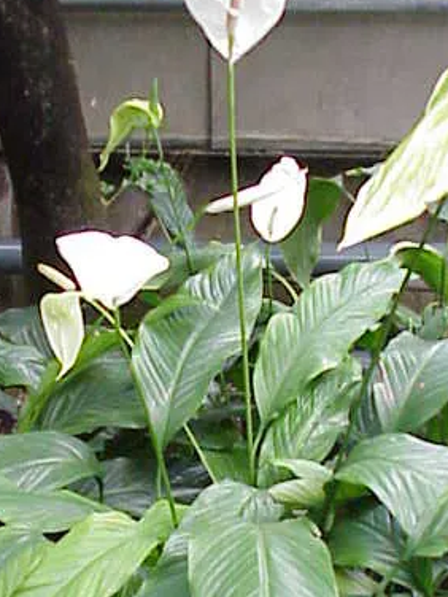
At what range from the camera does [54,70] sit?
1.25 m

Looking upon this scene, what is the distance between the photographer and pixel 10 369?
89 cm

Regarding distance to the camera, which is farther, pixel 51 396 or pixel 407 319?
pixel 407 319

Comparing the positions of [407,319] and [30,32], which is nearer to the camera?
[407,319]

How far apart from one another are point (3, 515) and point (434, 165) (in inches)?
14.1

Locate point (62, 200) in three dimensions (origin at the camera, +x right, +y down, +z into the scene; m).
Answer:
(-0.20, -0.12, 1.29)

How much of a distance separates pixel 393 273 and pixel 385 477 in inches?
9.1

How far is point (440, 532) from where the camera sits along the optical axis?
626mm

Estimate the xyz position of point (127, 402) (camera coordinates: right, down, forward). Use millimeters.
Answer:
(-75, 81, 818)

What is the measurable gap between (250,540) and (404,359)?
260mm

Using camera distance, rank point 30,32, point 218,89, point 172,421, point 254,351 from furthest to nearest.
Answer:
point 218,89, point 30,32, point 254,351, point 172,421

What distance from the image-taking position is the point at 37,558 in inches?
24.7

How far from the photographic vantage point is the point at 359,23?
7.83 feet

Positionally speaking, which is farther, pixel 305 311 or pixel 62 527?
pixel 305 311

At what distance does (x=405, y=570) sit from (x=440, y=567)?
0.11ft

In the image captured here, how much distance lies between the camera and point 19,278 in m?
1.99

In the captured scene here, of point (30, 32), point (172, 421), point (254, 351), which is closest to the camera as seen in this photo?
point (172, 421)

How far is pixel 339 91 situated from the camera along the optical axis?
243 centimetres

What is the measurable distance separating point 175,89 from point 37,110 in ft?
3.99

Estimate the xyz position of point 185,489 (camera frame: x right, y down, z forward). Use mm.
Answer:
(-30, 147, 812)

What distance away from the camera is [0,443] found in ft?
2.46

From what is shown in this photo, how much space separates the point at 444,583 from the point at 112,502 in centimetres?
24

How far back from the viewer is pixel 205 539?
0.61 meters
